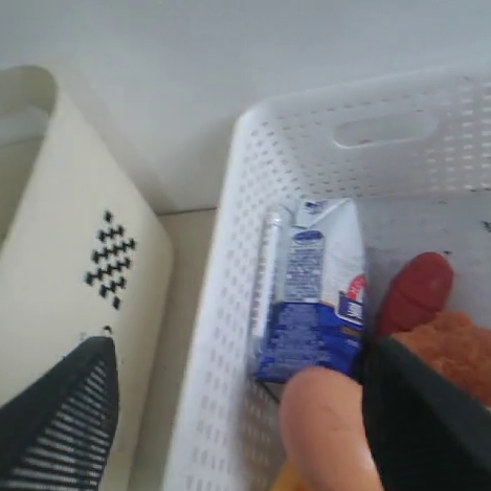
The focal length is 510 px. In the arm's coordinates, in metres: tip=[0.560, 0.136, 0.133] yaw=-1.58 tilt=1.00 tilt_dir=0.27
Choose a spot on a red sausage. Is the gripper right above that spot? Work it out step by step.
Red sausage: pixel (414, 294)
Going straight down, the gripper lands at: (338, 450)
Gap right in the image ≈ 0.036 m
Gap up in the image ≈ 0.077 m
Image right, in the arm's axes = (cos(yaw), sin(yaw)) = (cos(-1.58), sin(-1.58)) = (-0.009, -1.000)
Image up, in the arm's axes = (-sin(yaw), cos(yaw)) = (1.000, -0.009)
Move = gap right × image right + gap up × image up = 0.036 × (-0.009, -1.000) + 0.077 × (1.000, -0.009) = (0.077, -0.037) m
Target = tip + move = (0.560, 0.136) + (0.077, -0.037) = (0.637, 0.099) m
Distance to move = √(0.077² + (-0.037)²) = 0.085 m
Lined up (within 0.02 m)? 0.085 ≥ 0.02, so no
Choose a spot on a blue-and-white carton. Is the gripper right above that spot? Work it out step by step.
Blue-and-white carton: pixel (309, 304)
Going straight down, the gripper lands at: (338, 450)
Gap right in the image ≈ -0.011 m
Gap up in the image ≈ 0.070 m
Image right, in the arm's axes = (cos(yaw), sin(yaw)) = (cos(-1.58), sin(-1.58)) = (-0.009, -1.000)
Image up, in the arm's axes = (-sin(yaw), cos(yaw)) = (1.000, -0.009)
Move = gap right × image right + gap up × image up = -0.011 × (-0.009, -1.000) + 0.070 × (1.000, -0.009) = (0.070, 0.010) m
Target = tip + move = (0.560, 0.136) + (0.070, 0.010) = (0.630, 0.146) m
Distance to move = √(0.070² + 0.010²) = 0.071 m
Lined up (within 0.02 m)? 0.071 ≥ 0.02, so no
